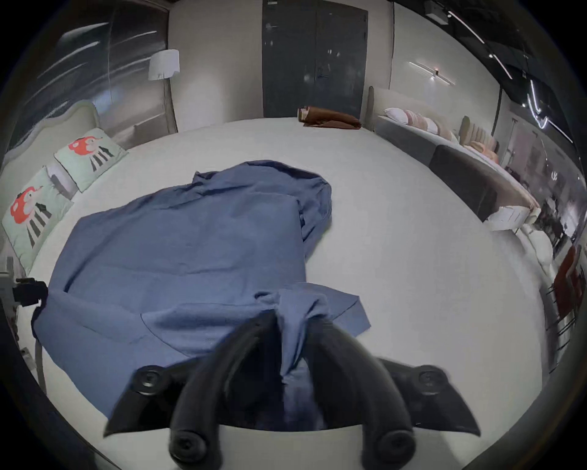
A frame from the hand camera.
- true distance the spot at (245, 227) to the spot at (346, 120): 76.2 centimeters
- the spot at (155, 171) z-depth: 37.5 centimeters
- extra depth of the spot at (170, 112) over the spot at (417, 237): 143.4 centimeters
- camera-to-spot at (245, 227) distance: 18.9 centimeters
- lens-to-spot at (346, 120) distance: 66.0 centimeters
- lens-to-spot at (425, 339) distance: 11.6 centimeters
